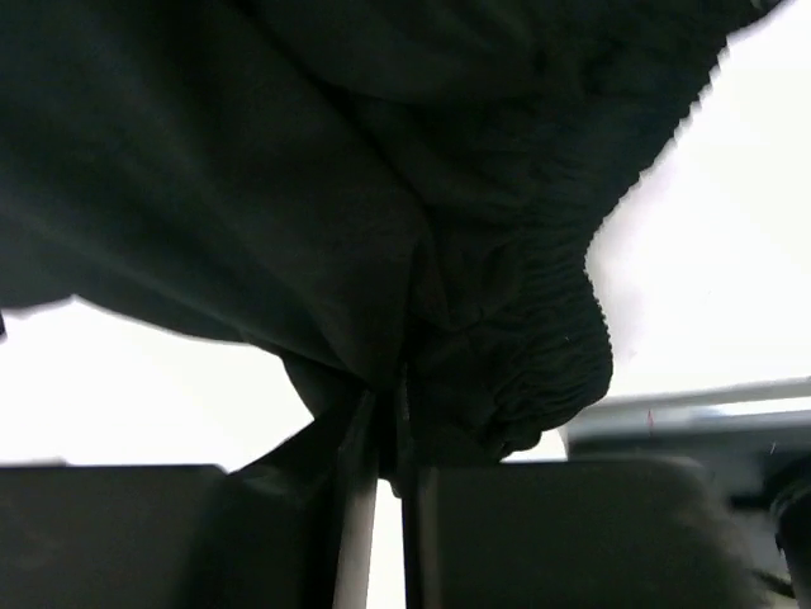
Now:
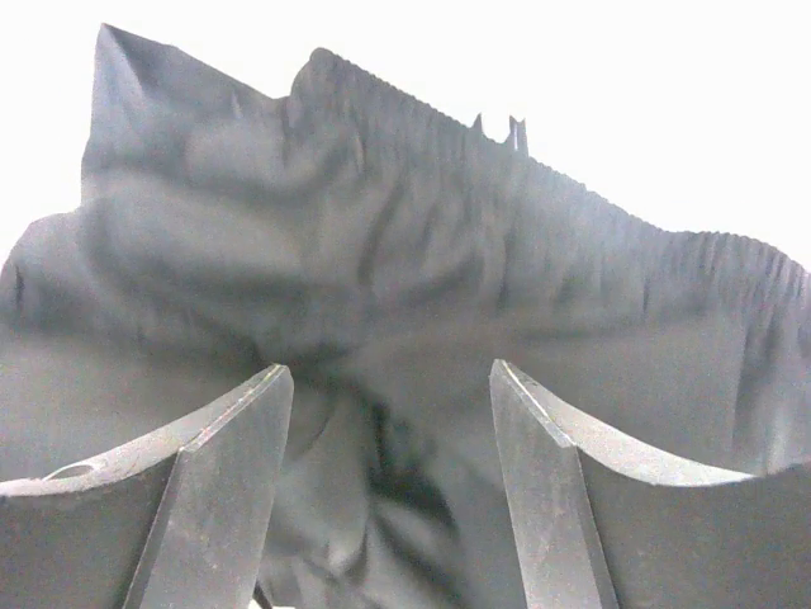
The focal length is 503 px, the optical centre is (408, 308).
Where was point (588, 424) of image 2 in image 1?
on the gripper
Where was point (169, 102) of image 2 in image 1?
out of view
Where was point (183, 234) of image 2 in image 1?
out of view
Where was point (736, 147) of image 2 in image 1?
out of view
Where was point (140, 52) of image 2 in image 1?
out of view
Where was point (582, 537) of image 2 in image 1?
on the gripper
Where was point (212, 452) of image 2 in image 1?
on the gripper
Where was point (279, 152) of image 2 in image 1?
out of view
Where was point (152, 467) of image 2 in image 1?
on the gripper
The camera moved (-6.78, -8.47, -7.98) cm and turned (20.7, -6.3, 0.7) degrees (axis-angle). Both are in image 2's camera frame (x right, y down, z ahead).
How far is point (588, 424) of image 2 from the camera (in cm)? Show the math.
Same point in image 1: it moves with the camera, so can't triangulate
Depth by eye ≈ 9.4 cm
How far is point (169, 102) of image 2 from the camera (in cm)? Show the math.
Same point in image 1: out of view, so can't triangulate
Depth by eye ≈ 26.7 cm
